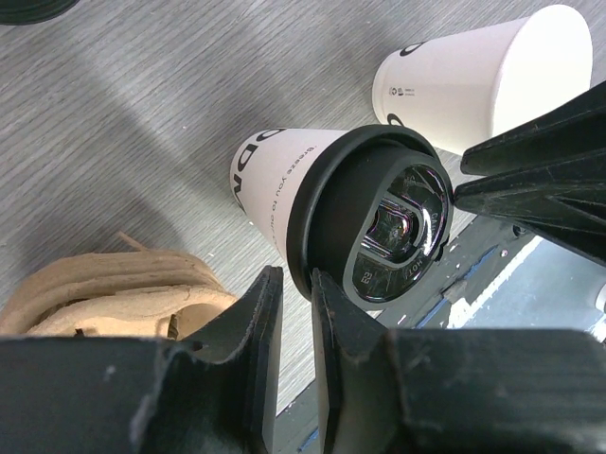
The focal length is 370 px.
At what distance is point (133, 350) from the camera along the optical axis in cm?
3.4

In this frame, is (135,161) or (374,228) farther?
(135,161)

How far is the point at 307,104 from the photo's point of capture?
0.828 ft

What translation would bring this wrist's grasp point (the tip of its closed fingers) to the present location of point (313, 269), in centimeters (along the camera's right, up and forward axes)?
(0.7, 0.3, -0.9)

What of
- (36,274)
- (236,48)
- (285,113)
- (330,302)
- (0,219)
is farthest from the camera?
(285,113)

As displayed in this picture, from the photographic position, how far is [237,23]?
0.212 meters

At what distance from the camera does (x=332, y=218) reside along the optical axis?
139 millimetres

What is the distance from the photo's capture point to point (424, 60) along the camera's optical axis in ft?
0.750

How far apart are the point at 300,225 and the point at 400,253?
5.1 centimetres

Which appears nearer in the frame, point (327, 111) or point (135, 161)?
point (135, 161)

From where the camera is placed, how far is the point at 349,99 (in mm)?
267

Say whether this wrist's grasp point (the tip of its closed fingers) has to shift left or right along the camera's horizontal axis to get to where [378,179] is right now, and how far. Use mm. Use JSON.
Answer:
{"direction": "right", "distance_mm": 31}

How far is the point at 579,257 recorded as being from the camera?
22.21 inches

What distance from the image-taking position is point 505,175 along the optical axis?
0.148 metres

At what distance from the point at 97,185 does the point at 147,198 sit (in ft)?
0.089

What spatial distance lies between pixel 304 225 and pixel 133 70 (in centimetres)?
13.4

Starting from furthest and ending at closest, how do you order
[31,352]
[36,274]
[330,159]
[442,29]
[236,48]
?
[442,29] > [236,48] > [36,274] > [330,159] > [31,352]

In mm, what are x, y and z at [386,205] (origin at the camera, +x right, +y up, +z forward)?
(34, 10, 154)

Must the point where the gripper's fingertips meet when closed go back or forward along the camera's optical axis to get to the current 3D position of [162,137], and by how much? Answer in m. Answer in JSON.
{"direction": "forward", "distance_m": 0.064}

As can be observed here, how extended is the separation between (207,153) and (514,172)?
6.58 inches

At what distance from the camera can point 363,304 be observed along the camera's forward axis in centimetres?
15.6

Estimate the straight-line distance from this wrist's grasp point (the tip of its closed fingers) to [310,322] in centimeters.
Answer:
18.6

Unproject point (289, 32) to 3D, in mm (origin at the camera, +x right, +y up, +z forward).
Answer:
(-9, 122, 229)

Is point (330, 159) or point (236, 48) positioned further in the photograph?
point (236, 48)

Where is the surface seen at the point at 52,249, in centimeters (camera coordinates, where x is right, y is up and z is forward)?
(-13.9, -1.1, 20.3)

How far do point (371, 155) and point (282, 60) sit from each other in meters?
0.124

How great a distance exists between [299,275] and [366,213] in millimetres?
38
